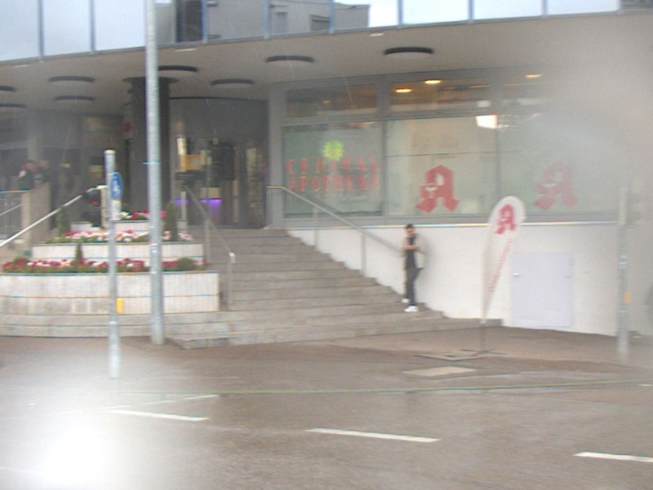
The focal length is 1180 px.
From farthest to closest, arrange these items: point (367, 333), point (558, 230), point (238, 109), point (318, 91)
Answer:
1. point (238, 109)
2. point (318, 91)
3. point (558, 230)
4. point (367, 333)

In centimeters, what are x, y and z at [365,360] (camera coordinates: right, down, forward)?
(63, 178, 1912)

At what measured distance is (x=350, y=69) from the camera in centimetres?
2396

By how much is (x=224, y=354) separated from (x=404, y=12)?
20.8 feet

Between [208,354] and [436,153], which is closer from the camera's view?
[208,354]

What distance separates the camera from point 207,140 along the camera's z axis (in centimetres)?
2847

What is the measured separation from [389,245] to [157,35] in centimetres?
686

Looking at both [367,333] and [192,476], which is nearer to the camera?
[192,476]

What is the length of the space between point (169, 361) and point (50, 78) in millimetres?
8045

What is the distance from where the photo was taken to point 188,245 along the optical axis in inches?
915

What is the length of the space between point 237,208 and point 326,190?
18.4 ft

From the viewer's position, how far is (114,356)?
17.3 meters

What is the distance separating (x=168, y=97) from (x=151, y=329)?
5.85m

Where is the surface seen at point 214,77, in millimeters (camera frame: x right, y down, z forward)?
(-2336, -3340, 24883)

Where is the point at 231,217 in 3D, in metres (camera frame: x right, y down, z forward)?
(-2.46, -0.68, 30.84)

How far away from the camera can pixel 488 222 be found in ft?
80.7

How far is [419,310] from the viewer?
969 inches

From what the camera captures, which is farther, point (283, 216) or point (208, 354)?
point (283, 216)

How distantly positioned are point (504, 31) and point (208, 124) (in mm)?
10357

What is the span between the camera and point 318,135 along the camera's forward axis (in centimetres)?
2599

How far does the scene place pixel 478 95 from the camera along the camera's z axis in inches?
1042

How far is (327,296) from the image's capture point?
24182 millimetres

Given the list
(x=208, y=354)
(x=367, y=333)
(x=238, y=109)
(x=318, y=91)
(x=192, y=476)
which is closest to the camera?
(x=192, y=476)
